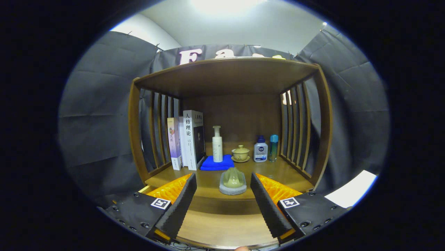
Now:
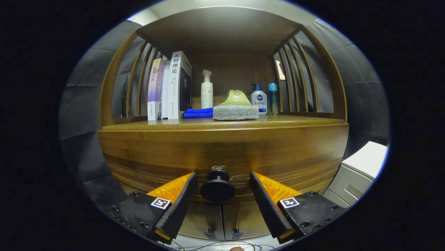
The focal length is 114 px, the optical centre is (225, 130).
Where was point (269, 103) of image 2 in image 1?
[269, 152]
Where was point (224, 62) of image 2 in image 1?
[232, 106]
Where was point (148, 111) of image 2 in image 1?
[173, 164]
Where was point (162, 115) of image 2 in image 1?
[184, 165]
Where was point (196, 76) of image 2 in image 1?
[208, 122]
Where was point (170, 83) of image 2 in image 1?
[186, 144]
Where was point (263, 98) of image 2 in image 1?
[264, 149]
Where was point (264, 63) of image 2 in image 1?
[272, 102]
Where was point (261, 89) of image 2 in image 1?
[263, 141]
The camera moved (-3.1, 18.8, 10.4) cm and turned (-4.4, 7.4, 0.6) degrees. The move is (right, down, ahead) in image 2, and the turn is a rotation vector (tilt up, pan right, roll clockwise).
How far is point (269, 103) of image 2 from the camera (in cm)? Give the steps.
Same point in image 1: (269, 152)
Lens distortion: too large to triangulate
Depth by eye ~ 41.0 cm
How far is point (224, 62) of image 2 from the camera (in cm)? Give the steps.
Same point in image 1: (232, 106)
Lens distortion: too large to triangulate
Depth by eye ~ 44.5 cm
